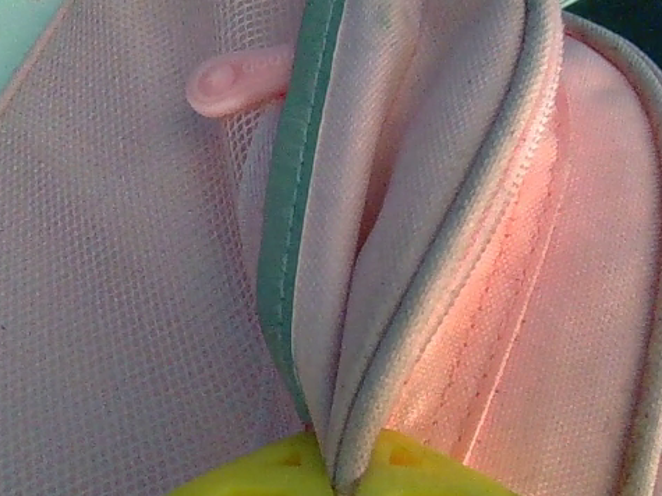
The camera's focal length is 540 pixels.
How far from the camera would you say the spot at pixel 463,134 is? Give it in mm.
85
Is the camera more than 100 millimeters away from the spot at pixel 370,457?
no
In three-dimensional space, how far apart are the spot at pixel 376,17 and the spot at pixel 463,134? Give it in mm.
31
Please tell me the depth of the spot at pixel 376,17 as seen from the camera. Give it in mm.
100
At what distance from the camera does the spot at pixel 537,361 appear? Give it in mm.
105
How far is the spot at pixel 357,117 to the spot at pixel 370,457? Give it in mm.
55
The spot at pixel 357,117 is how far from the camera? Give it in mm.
94
